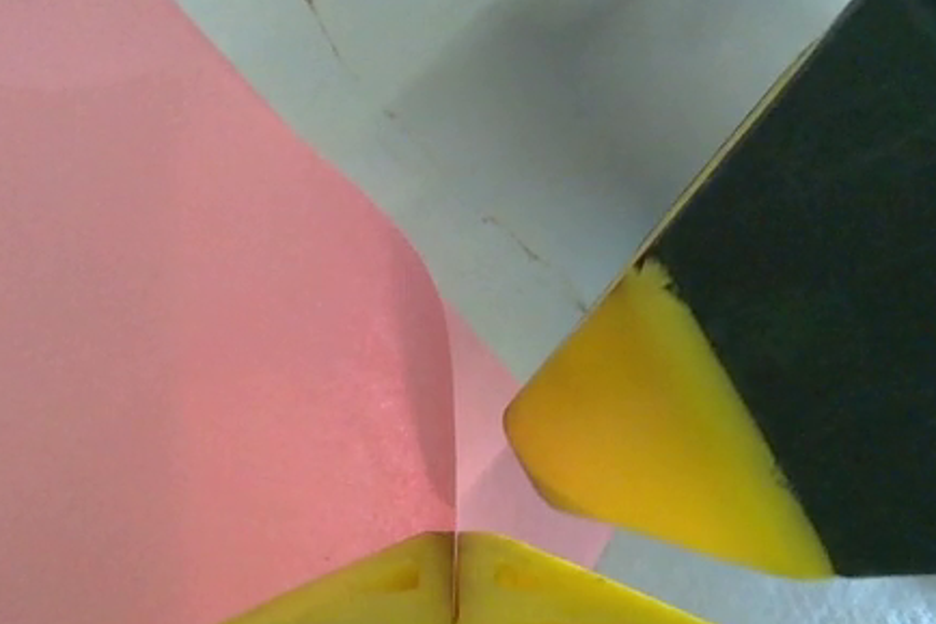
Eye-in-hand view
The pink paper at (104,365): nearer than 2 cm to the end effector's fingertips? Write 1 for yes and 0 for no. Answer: 0
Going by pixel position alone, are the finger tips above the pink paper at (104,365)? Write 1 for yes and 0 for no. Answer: 0
